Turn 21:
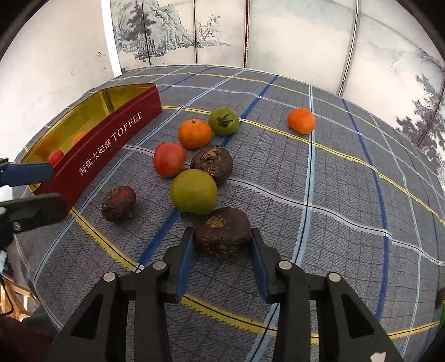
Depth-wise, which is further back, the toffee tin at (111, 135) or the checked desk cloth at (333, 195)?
toffee tin
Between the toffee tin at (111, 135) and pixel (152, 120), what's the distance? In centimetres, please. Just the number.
8.2
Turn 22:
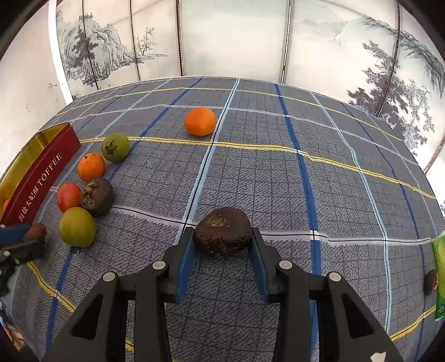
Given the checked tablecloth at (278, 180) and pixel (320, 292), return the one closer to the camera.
pixel (320, 292)
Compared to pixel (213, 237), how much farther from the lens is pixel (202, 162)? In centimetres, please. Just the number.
7.8
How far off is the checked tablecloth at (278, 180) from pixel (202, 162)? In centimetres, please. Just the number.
8.1
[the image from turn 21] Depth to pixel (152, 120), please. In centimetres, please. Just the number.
23.8
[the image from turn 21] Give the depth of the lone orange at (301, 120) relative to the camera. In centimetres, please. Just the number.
19.8
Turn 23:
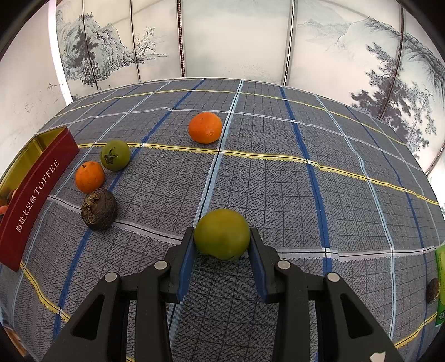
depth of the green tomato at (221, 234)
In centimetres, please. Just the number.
9.8
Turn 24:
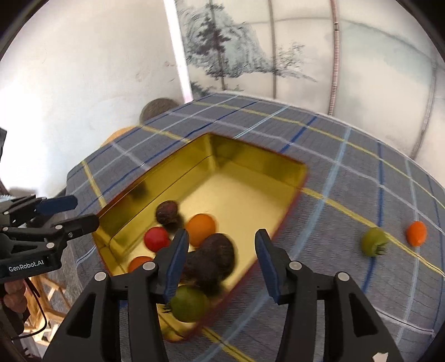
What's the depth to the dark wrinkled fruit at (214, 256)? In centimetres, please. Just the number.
14.8
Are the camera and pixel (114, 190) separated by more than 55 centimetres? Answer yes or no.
no
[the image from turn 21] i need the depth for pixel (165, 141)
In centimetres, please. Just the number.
20.2
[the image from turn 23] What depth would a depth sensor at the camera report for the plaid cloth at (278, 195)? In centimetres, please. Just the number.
15.3
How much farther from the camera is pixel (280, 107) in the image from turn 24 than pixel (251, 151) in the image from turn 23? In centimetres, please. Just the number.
27.4
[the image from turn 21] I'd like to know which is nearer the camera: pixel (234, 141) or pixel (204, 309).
pixel (204, 309)
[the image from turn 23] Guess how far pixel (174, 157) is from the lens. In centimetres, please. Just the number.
18.9
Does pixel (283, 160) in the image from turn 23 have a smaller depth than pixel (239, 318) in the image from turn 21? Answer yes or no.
no
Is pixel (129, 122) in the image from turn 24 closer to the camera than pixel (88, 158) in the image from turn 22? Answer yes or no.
no
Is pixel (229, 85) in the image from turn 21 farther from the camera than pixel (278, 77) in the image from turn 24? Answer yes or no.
no
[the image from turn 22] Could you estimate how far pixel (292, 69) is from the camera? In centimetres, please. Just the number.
57.8
